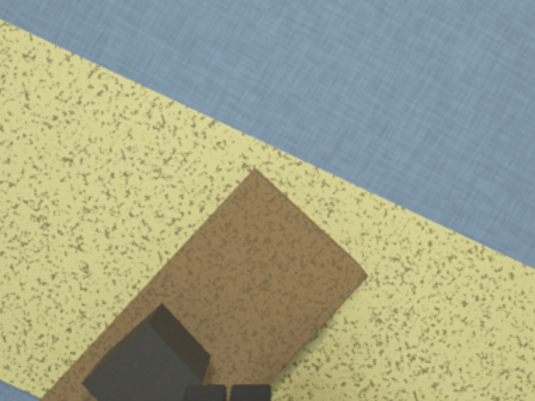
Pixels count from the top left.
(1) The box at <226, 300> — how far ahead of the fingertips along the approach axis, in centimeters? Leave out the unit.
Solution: 14.4
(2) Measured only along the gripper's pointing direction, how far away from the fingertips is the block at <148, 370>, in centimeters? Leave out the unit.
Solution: 11.1
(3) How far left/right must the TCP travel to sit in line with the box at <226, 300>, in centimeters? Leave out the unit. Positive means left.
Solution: +1.3
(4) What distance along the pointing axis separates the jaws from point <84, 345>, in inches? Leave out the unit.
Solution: 7.1
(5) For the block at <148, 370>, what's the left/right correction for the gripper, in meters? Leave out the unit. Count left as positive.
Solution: +0.048
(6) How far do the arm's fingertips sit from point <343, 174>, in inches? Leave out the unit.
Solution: 7.8
